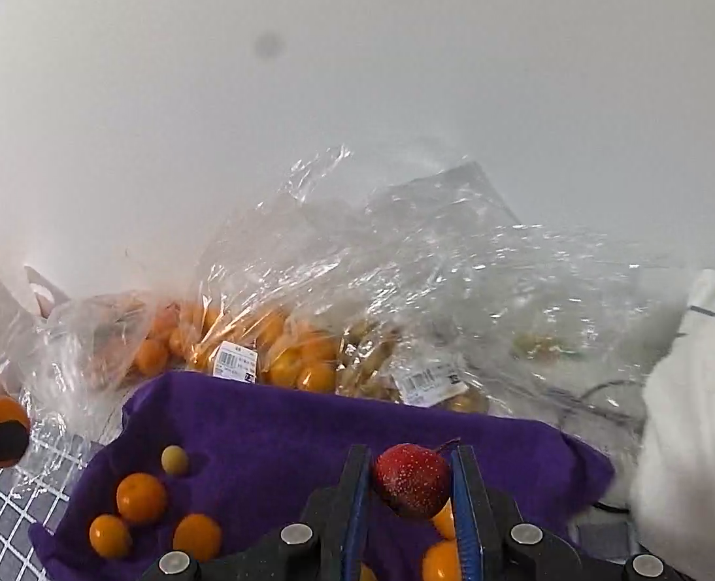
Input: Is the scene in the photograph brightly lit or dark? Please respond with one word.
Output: Bright
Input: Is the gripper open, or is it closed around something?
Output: Closed around a red fruit
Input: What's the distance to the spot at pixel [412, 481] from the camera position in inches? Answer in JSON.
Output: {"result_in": 3.9}
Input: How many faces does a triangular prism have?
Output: Five faces
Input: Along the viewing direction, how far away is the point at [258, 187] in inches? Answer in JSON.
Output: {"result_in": 15.7}
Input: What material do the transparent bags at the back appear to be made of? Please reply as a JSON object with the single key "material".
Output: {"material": "plastic"}
